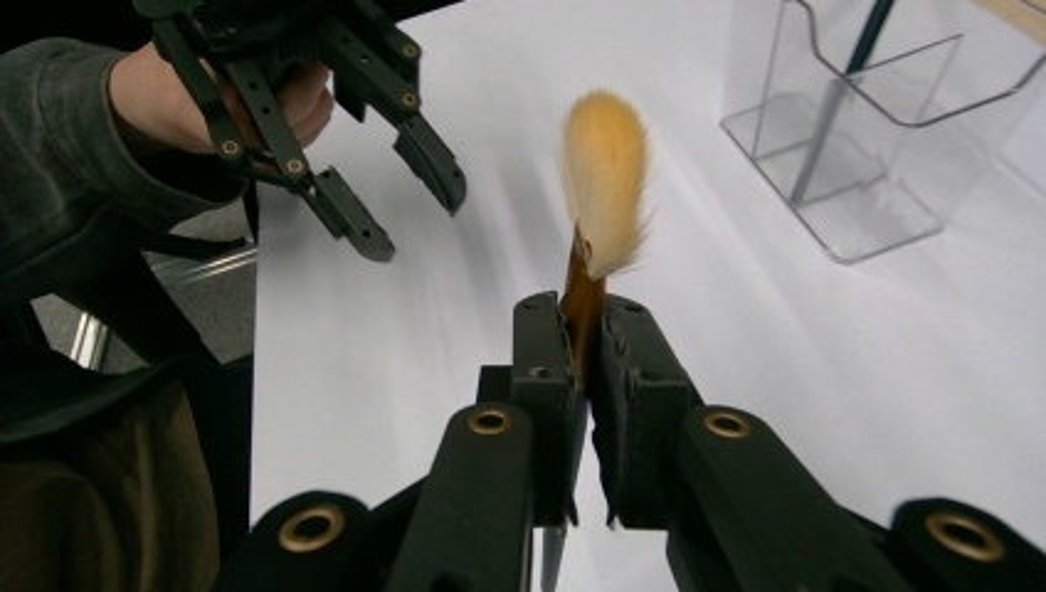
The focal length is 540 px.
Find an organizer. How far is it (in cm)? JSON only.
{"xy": [869, 141], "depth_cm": 21.4}
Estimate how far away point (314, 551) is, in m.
0.053
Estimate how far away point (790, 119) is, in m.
0.262
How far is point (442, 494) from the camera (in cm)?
5.8
